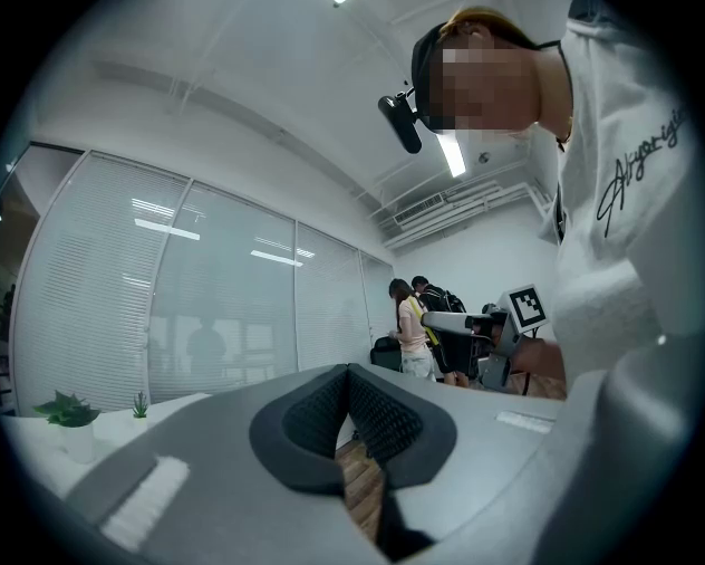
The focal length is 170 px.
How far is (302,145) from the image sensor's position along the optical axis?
1.887m

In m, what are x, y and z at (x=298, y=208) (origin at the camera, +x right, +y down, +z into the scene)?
(-0.625, -0.859, 1.801)

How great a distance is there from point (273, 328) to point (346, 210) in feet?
6.894

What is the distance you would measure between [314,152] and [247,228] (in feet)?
5.313

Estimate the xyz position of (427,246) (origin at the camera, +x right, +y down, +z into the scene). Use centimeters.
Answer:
(151.8, -73.2, 318.8)

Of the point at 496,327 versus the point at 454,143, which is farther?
the point at 454,143

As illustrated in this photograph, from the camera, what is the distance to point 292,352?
4.270 feet

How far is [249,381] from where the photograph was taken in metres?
0.978

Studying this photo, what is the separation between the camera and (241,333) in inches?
41.29

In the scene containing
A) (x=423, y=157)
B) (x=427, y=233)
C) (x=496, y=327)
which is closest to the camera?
(x=496, y=327)

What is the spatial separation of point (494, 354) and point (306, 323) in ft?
4.828

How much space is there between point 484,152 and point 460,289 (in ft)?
7.324

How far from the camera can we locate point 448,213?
98.05 inches

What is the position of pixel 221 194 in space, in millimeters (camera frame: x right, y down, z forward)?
(-1137, -760, 1141)

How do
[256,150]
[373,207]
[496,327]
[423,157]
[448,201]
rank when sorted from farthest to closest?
1. [373,207]
2. [448,201]
3. [423,157]
4. [256,150]
5. [496,327]

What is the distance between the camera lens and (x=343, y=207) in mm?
2538

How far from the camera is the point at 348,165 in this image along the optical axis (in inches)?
84.98

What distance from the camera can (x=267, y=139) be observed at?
164.3 centimetres

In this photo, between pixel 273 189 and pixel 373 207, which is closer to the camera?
pixel 273 189

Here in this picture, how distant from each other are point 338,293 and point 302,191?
135.5 cm

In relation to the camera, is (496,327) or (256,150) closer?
(496,327)

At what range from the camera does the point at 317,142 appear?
68.90 inches

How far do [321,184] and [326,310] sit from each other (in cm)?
184.0
